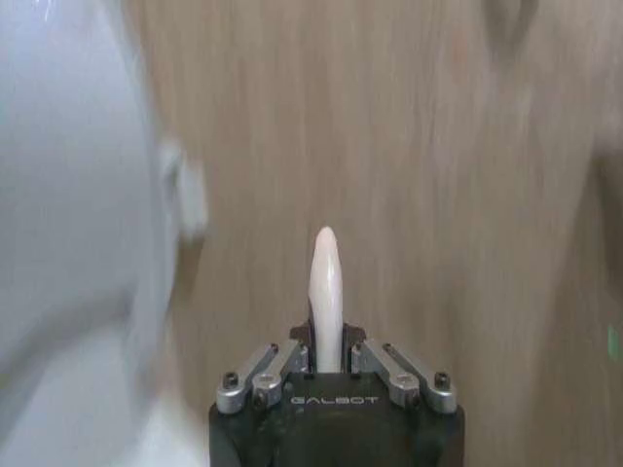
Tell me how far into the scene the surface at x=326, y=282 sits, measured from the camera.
approx. 18.4 centimetres
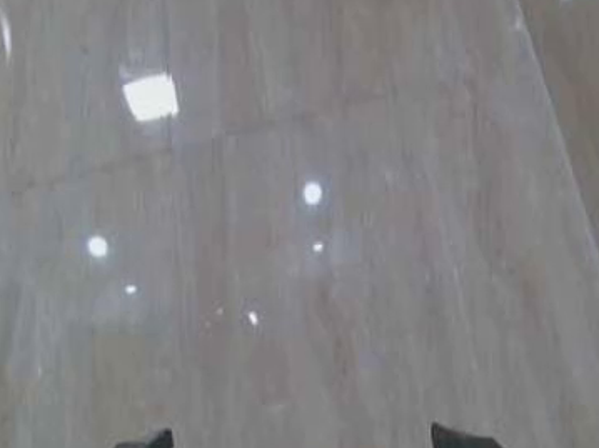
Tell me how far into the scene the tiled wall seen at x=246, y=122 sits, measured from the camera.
approx. 67.6 centimetres
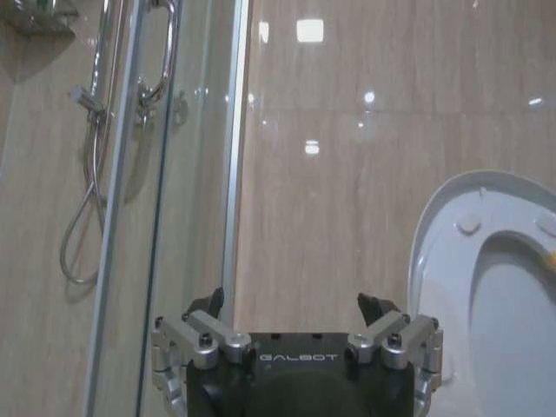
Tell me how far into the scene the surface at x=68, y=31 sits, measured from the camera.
approx. 101.3 centimetres
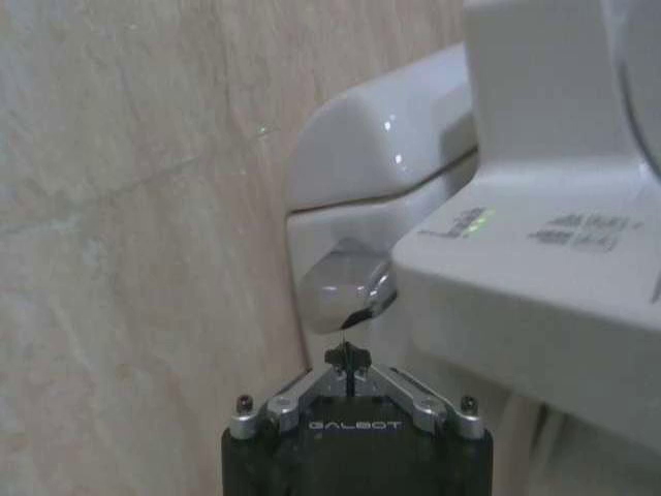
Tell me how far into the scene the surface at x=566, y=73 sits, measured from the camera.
approx. 16.8 centimetres
